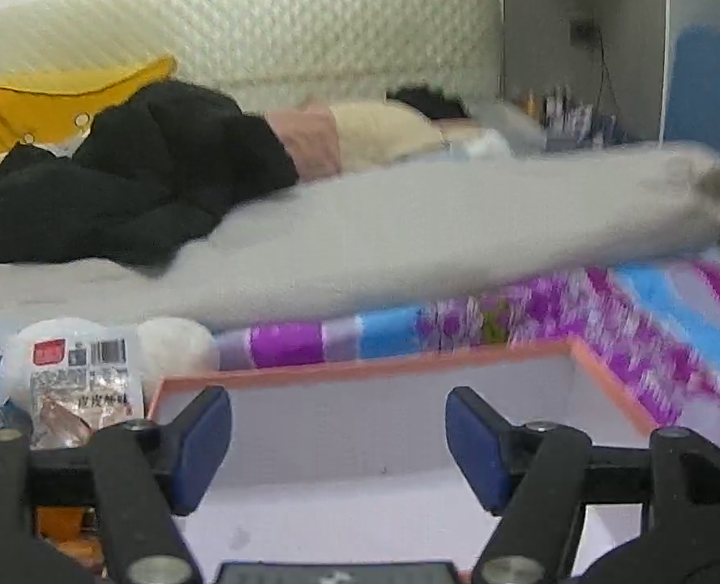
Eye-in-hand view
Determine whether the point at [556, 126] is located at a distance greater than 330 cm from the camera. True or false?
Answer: False.
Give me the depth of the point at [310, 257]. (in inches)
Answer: About 30.5 in.
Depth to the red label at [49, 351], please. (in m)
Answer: About 0.499 m.
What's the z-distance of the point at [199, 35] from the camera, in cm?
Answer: About 176.2 cm.
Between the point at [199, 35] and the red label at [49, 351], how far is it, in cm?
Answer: About 155.7 cm.
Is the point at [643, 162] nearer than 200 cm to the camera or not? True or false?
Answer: True.
